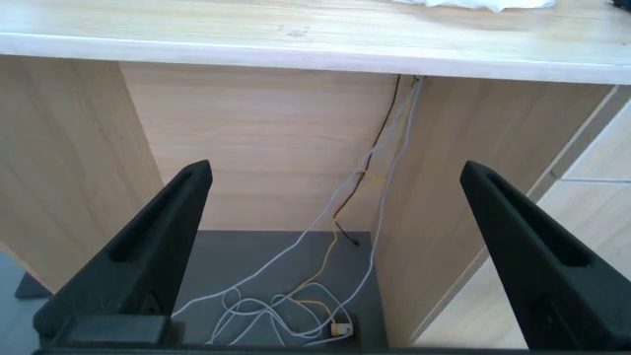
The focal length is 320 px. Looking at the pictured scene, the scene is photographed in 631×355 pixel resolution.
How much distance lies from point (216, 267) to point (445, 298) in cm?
82.6

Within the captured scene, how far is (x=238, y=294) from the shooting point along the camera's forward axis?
116.0 cm

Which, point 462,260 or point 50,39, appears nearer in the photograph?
point 50,39

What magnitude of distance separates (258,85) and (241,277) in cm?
69.8

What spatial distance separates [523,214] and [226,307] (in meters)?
1.170

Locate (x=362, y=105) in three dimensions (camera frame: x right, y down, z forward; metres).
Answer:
(0.128, -0.220, 0.917)

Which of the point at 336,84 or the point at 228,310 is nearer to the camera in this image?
the point at 336,84

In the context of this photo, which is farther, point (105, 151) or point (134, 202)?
point (134, 202)

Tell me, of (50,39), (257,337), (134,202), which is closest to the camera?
(50,39)

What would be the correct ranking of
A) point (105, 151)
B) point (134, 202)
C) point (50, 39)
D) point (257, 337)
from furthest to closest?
point (257, 337)
point (134, 202)
point (105, 151)
point (50, 39)

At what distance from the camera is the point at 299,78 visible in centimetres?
85.8

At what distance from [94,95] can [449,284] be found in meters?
0.872

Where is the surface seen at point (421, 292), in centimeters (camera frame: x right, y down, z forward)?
(26.5, 27.4, 83.3)

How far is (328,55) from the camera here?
0.243 m

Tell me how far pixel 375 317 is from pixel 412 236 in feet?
1.309

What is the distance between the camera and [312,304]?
3.762 feet

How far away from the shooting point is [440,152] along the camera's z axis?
75.1cm

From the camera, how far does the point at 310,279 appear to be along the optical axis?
1201 millimetres

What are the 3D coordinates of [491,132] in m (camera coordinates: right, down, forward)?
(0.306, -0.090, 0.575)

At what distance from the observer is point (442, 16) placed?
1.055 ft

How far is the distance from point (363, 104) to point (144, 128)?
2.083 feet

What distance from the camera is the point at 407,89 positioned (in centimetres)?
86.9

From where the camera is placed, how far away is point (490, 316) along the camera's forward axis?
0.730 metres
